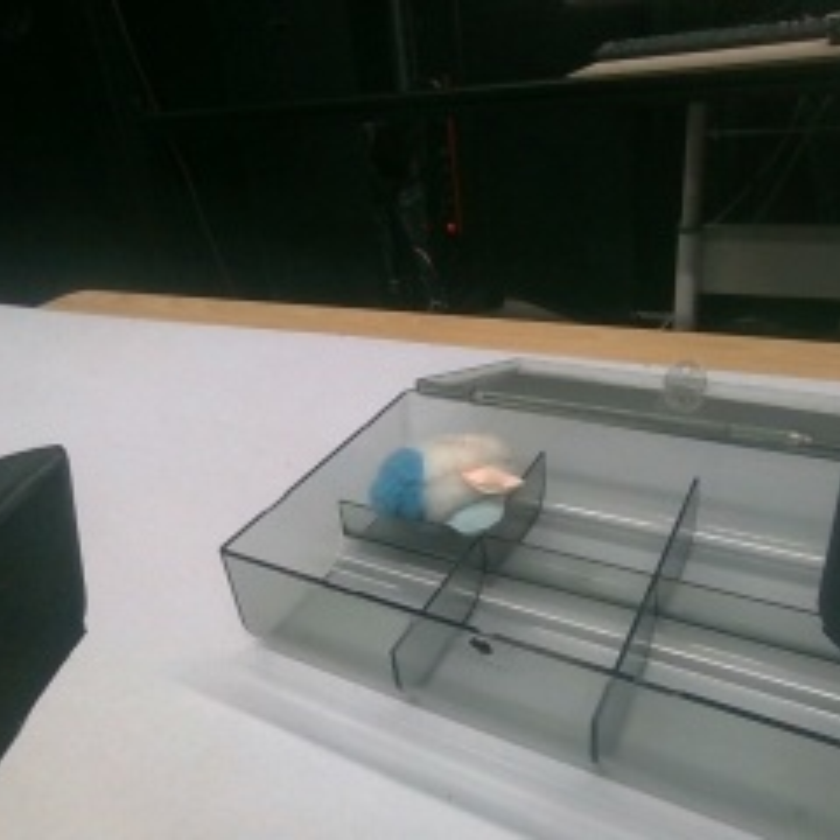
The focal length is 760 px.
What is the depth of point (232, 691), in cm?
24.5
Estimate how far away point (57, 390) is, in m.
0.50
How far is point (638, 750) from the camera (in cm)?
18.1
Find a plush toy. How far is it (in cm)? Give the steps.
Position in the image: (442, 481)
Edge pixels: (372, 483), (519, 483)
Apparent size = 519 - 372 = 147 px
Actual size ~ 5.3 cm
Depth = focal length * actual size / apparent size = 760 * 5.3 / 147 = 27.4 cm
